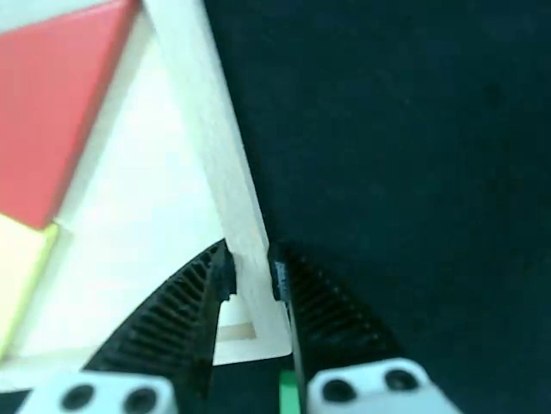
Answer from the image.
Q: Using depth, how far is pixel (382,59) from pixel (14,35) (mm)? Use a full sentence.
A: The segment joining pixel (382,59) and pixel (14,35) has a length of 100 mm.
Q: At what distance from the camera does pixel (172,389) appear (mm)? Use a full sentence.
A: Seen from the camera, pixel (172,389) lies at a depth of 75 mm.
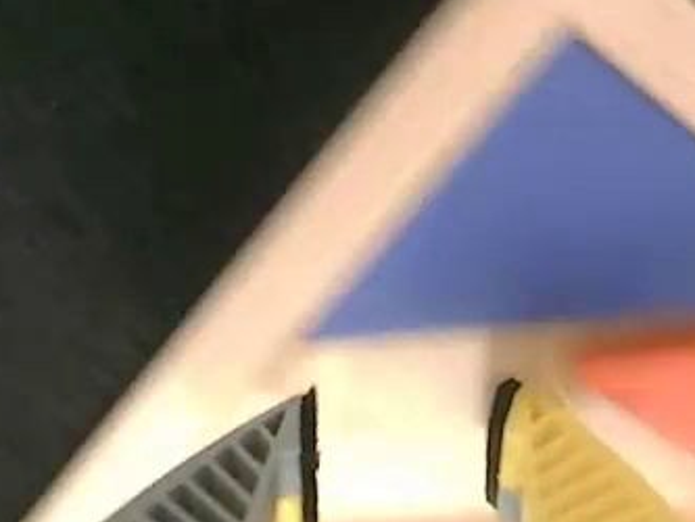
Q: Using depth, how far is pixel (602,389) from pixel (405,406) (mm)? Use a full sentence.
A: The segment joining pixel (602,389) and pixel (405,406) has a length of 26 mm.
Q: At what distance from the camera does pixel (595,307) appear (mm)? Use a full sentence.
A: Seen from the camera, pixel (595,307) lies at a depth of 119 mm.
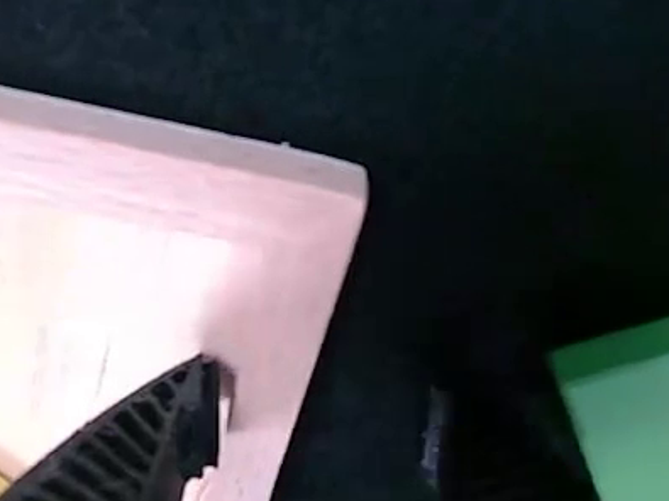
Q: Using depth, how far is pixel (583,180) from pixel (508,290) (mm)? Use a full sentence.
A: The segment joining pixel (583,180) and pixel (508,290) has a length of 21 mm.
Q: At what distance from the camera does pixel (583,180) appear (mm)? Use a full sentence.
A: Seen from the camera, pixel (583,180) lies at a depth of 115 mm.
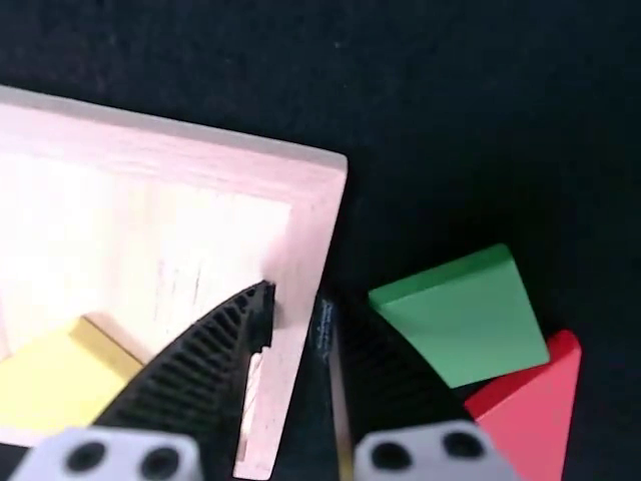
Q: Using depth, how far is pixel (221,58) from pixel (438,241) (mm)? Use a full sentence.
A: The segment joining pixel (221,58) and pixel (438,241) has a length of 69 mm.
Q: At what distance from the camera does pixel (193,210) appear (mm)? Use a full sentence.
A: Seen from the camera, pixel (193,210) lies at a depth of 118 mm.
